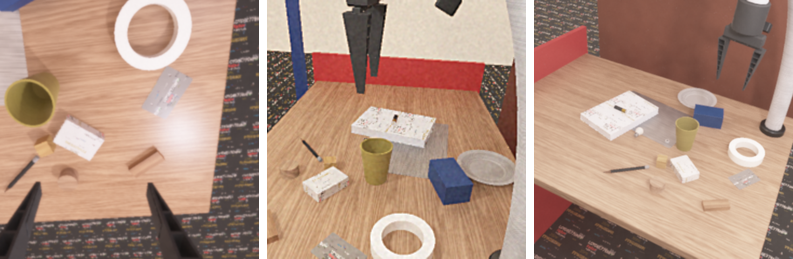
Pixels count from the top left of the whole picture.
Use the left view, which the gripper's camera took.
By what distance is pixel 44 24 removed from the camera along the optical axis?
1.103ft

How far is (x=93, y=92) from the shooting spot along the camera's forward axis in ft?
1.298

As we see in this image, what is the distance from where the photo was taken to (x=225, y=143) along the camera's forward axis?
4.957ft

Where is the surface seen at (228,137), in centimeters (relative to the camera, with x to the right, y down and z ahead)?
(59.4, 4.7, 149.2)

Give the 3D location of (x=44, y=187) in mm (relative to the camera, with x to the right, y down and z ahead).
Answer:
(-199, 132, 485)

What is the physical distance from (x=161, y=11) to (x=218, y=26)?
0.304ft

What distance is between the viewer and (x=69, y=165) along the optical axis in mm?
464

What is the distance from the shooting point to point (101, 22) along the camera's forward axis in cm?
34.6

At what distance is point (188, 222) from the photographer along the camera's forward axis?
1.819 metres

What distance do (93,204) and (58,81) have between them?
0.991 ft

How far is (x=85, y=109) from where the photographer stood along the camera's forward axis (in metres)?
0.410

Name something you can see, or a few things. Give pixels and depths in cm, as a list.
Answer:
- block (45,146): 40.4 cm
- box (79,138): 40.8 cm
- card (166,93): 41.1 cm
- cup (32,99): 36.5 cm
- cylinder (68,179): 44.7 cm

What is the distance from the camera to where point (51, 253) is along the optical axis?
1894 mm
